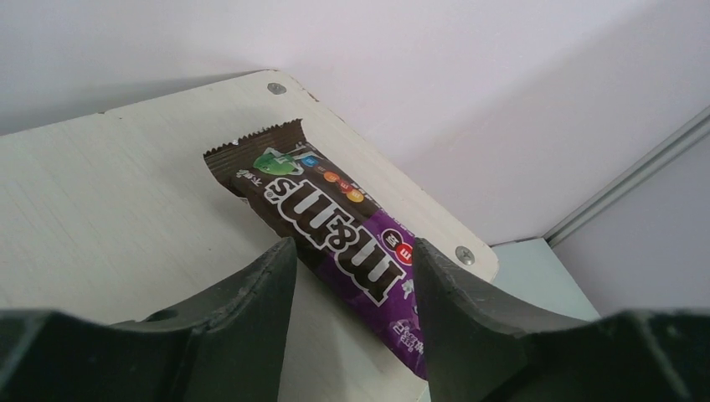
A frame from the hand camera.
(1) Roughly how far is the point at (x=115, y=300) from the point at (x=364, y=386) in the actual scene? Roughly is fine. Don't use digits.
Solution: ninety-six millimetres
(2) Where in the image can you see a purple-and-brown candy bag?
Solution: (x=326, y=209)
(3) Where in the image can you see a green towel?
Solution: not in frame
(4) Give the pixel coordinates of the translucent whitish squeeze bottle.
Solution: not in this picture
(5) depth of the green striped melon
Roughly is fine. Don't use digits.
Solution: green striped melon not visible
